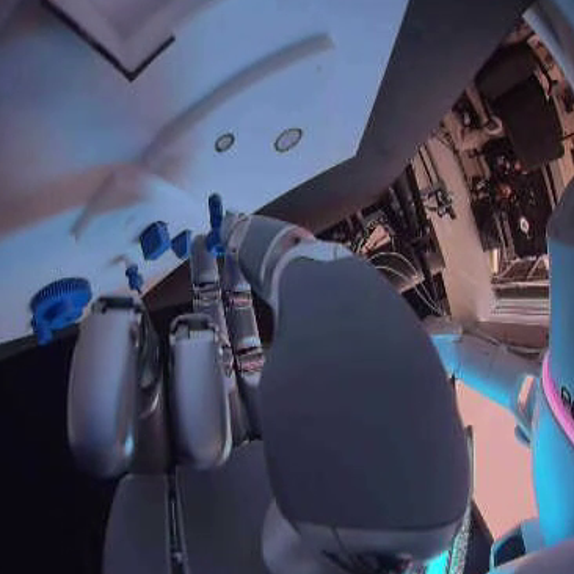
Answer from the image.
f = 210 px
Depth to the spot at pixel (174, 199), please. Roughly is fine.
141 mm from the camera.
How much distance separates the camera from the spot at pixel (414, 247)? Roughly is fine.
About 553 mm.
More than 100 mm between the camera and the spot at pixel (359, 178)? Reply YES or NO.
YES.
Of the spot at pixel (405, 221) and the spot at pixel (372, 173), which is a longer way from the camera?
The spot at pixel (405, 221) is deeper.
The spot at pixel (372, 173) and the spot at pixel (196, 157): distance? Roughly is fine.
Somewhere around 319 mm.
